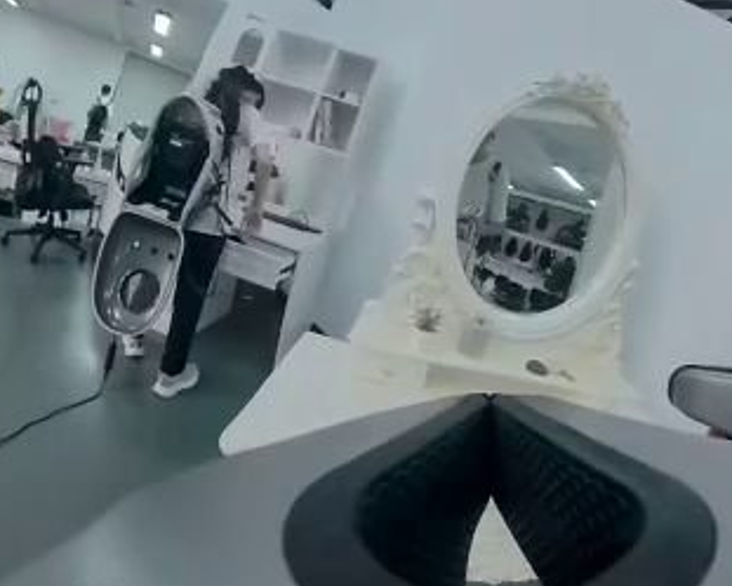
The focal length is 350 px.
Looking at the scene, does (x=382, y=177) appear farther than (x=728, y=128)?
Yes

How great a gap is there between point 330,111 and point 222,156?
971mm

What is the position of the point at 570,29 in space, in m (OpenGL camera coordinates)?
(0.858, 1.199, -1.138)

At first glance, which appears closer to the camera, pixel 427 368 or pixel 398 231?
pixel 427 368

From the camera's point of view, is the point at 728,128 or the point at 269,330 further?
the point at 269,330

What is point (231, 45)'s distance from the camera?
79.42 inches

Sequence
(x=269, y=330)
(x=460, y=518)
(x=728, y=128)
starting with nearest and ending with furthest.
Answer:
(x=460, y=518)
(x=728, y=128)
(x=269, y=330)

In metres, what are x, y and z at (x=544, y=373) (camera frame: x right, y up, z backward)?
(0.413, -0.210, -0.790)

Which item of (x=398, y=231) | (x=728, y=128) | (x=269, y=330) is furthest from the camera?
(x=269, y=330)

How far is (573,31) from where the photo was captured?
3.699ft

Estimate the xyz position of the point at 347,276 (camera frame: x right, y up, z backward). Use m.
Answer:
(-0.120, 0.102, -2.339)

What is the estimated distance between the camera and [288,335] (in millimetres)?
2144

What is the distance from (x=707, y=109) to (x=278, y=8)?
3854 mm

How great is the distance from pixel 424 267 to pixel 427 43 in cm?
187.6

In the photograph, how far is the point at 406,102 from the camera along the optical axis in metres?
2.017

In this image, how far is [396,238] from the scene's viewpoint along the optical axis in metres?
1.989

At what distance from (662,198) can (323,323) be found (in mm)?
2119

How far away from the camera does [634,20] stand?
2.935ft

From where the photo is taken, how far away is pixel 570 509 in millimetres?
65

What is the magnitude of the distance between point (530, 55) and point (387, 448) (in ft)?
6.038

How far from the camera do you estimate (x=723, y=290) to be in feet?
2.399

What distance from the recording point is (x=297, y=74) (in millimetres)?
2080

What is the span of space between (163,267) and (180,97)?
621 mm
